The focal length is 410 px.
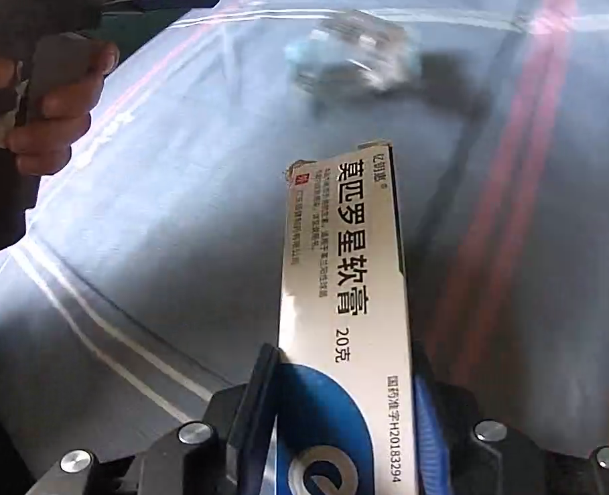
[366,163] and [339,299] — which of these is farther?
[366,163]

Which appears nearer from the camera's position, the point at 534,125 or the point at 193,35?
the point at 534,125

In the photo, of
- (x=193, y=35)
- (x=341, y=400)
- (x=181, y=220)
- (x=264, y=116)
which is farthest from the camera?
(x=193, y=35)

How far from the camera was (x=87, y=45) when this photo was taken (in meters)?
0.159

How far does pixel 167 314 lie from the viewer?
17.7 centimetres

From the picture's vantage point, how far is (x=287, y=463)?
0.328 ft

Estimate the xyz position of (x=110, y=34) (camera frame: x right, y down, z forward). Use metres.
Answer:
(-0.447, -0.474, 0.766)

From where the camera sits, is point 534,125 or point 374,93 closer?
point 534,125

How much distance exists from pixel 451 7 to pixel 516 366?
278 millimetres

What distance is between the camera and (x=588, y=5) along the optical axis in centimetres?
20.7

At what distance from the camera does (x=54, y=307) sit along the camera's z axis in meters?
0.209

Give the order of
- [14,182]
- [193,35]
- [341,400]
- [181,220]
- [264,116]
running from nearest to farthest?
[341,400]
[14,182]
[181,220]
[264,116]
[193,35]

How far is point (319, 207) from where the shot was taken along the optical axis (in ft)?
0.445

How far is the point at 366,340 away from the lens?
0.106m

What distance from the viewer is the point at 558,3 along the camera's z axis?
0.227m

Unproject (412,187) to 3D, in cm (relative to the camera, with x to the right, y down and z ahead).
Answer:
(4.7, -2.6, 17.5)

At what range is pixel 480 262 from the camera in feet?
0.473

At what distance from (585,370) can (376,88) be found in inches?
7.33

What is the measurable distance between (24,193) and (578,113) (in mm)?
284

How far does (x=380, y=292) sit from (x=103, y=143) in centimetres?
28.6

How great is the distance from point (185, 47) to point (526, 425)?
417mm

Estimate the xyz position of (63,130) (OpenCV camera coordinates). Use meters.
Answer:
(-0.119, -0.056, 0.170)

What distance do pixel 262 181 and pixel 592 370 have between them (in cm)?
17.0
